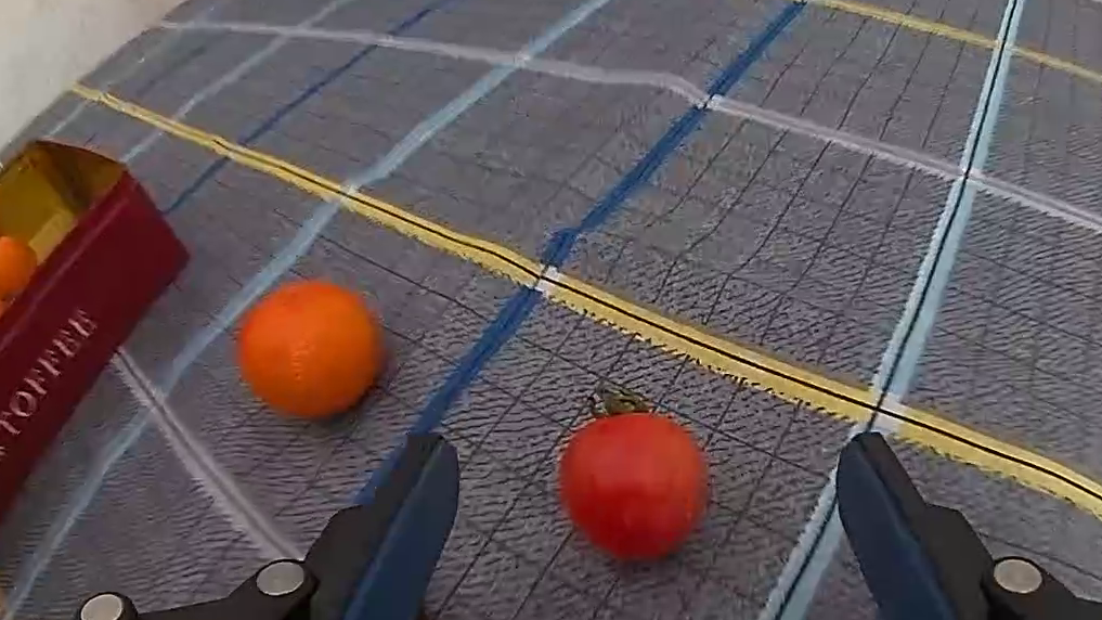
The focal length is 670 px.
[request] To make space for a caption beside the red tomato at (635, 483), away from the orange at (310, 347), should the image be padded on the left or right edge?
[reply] right
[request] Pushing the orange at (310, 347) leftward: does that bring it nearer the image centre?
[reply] no
